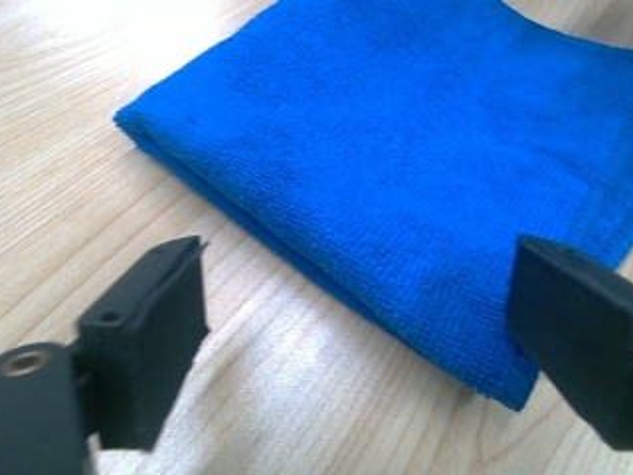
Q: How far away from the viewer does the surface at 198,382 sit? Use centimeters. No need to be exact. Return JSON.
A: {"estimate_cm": 12}
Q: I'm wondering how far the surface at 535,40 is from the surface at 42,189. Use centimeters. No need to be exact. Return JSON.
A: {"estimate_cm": 20}
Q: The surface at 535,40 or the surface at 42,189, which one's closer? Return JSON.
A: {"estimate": "surface at 42,189"}
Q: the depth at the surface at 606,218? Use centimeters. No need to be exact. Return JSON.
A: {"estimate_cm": 12}
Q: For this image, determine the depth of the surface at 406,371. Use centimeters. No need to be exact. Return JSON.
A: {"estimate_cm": 12}
